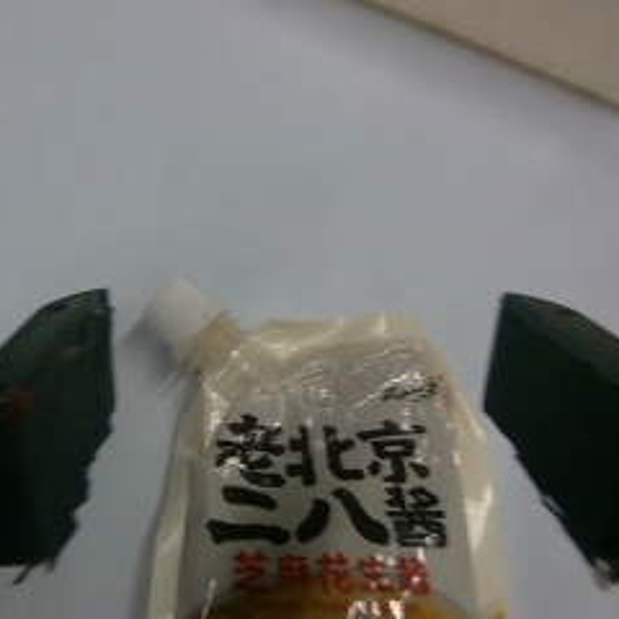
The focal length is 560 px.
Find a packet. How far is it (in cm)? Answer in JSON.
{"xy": [328, 511], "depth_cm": 14.0}
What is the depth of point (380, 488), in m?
0.145
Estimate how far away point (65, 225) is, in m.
0.199
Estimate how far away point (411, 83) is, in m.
0.246
